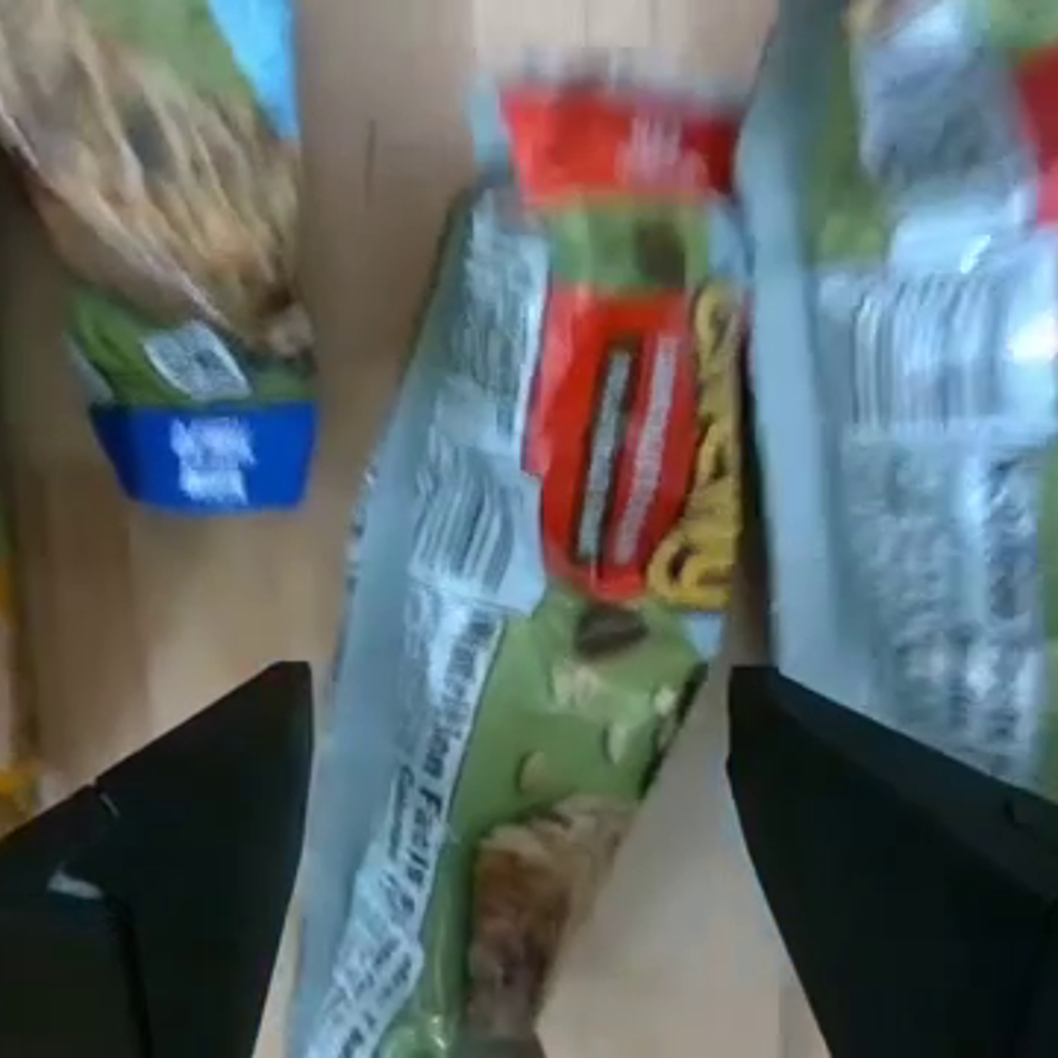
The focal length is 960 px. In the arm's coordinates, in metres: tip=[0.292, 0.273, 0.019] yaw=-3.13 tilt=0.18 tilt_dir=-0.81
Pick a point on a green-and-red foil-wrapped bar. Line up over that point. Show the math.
Green-and-red foil-wrapped bar: pixel (589, 589)
Where the gripper would land: (522, 704)
Offset right in the picture ≈ 0.007 m
Offset up in the picture ≈ 0.017 m
Picture right, in the arm's axes = (cos(yaw), sin(yaw)) = (cos(-3.13), sin(-3.13)) = (-1.000, -0.012)
Picture up, in the arm's axes = (-sin(yaw), cos(yaw)) = (0.012, -1.000)
Move = offset right × picture right + offset up × picture up = 0.007 × (-1.000, -0.012) + 0.017 × (0.012, -1.000) = (-0.007, -0.017) m
New position = tip + move = (0.292, 0.273) + (-0.007, -0.017) = (0.285, 0.256) m
Distance to move = √((-0.007)² + (-0.017)²) = 0.018 m
Already lined up (within 0.02 m)? 0.018 < 0.02, so yes
